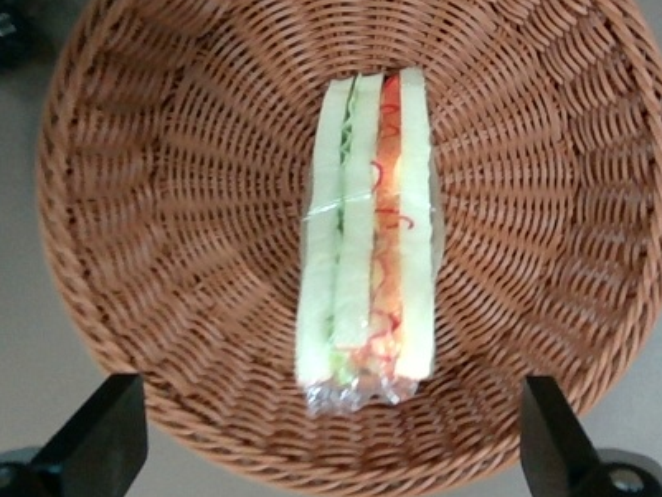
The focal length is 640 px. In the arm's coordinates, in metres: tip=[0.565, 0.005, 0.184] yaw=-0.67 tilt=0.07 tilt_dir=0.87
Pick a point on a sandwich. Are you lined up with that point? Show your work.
Sandwich: pixel (368, 255)
Going straight down, the gripper lands at: (350, 307)
Offset right in the image ≈ 0.007 m
Offset up in the image ≈ 0.016 m
Image right, in the arm's axes = (cos(yaw), sin(yaw)) = (cos(-0.67), sin(-0.67)) = (0.784, -0.621)
Image up, in the arm's axes = (-sin(yaw), cos(yaw)) = (0.621, 0.784)
Move = offset right × image right + offset up × image up = 0.007 × (0.784, -0.621) + 0.016 × (0.621, 0.784) = (0.015, 0.008) m
New position = tip + move = (0.565, 0.005) + (0.015, 0.008) = (0.580, 0.013) m
Length of the move = √(0.015² + 0.008²) = 0.017 m
Lined up (within 0.02 m)? 0.017 < 0.02, so yes
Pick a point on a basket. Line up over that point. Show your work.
Basket: pixel (149, 104)
Going straight down, the gripper lands at: (350, 307)
Offset right in the image ≈ -0.103 m
Offset up in the image ≈ 0.075 m
Image right, in the arm's axes = (cos(yaw), sin(yaw)) = (cos(-0.67), sin(-0.67)) = (0.784, -0.621)
Image up, in the arm's axes = (-sin(yaw), cos(yaw)) = (0.621, 0.784)
Move = offset right × image right + offset up × image up = -0.103 × (0.784, -0.621) + 0.075 × (0.621, 0.784) = (-0.034, 0.123) m
New position = tip + move = (0.565, 0.005) + (-0.034, 0.123) = (0.531, 0.128) m
Length of the move = √((-0.034)² + 0.123²) = 0.128 m
Lined up before the move (within 0.02 m)? 0.128 ≥ 0.02, so no
